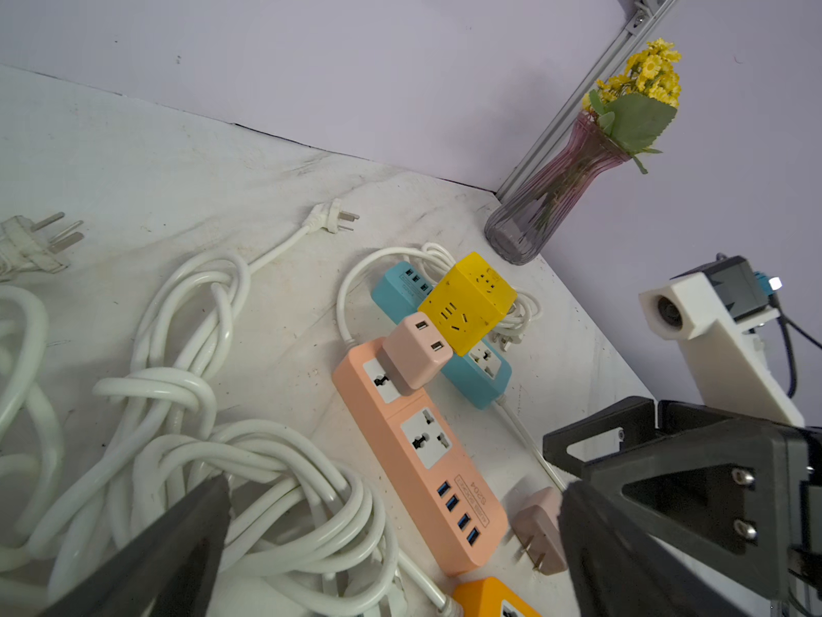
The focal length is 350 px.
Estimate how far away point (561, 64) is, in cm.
59.5
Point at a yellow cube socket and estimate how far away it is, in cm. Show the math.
Position in the image: (467, 302)
Edge pixels: (443, 279), (493, 329)
Size in the image = √((493 - 443)² + (329 - 279)²) = 71 px
Physical size ≈ 6.1 cm
Distance from the camera = focal length · physical size / size in the image = 350 · 6.1 / 71 = 30.1 cm
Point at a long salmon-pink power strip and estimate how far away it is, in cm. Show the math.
Position in the image: (421, 455)
Edge pixels: (387, 474), (454, 435)
Size in the image = √((454 - 387)² + (474 - 435)²) = 78 px
Physical size ≈ 5.7 cm
Distance from the camera = focal length · physical size / size in the image = 350 · 5.7 / 78 = 25.6 cm
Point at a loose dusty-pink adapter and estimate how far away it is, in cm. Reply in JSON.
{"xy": [538, 525], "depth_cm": 26.4}
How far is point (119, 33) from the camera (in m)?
0.308
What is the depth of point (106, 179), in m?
0.278
